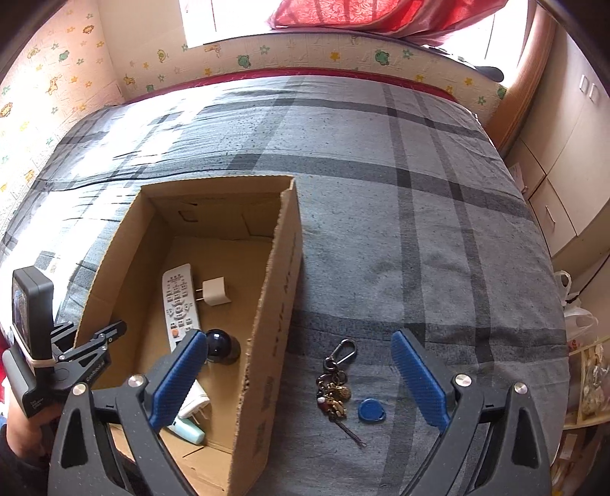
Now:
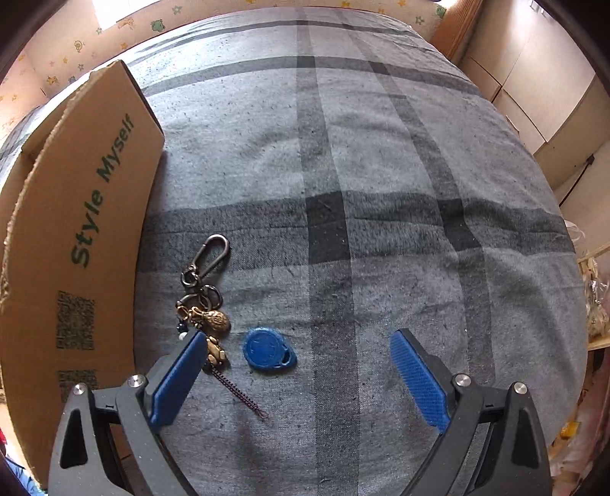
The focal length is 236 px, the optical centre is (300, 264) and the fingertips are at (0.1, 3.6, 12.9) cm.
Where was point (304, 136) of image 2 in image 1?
[405, 270]
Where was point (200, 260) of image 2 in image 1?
[336, 354]
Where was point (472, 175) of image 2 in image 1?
[503, 306]
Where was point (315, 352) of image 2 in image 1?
[395, 413]
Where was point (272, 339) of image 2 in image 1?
[376, 405]
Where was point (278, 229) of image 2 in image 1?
[387, 342]
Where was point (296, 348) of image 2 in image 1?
[387, 411]
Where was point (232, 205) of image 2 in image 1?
[360, 320]
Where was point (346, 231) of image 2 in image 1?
[424, 349]
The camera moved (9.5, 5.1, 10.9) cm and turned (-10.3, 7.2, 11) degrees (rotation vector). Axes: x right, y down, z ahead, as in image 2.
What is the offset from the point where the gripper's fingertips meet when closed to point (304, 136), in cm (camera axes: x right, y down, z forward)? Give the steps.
Match in image 1: (405, 270)
Lens distortion: too large to triangulate
Depth by eye ~ 19.7 cm
Right of the camera ~ 0.3 cm
Down from the camera ~ -11.9 cm
From the fingertips = (right, down, depth) - fingertips = (0.3, -11.9, 19.7) - (0.1, 3.6, 12.9) = (0.2, -15.5, 6.8) cm
Between the fingers? no
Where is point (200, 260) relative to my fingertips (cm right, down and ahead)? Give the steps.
Match in image 1: (336, 354)
Lens distortion: too large to triangulate
Depth by eye ~ 16.0 cm
Right of the camera ~ -7.3 cm
Down from the camera ~ -0.3 cm
From the fingertips = (right, down, depth) - fingertips = (-7.3, -0.3, 16.0) - (0.1, 3.6, 12.9) = (-7.4, -3.9, 3.1) cm
Between the fingers? no
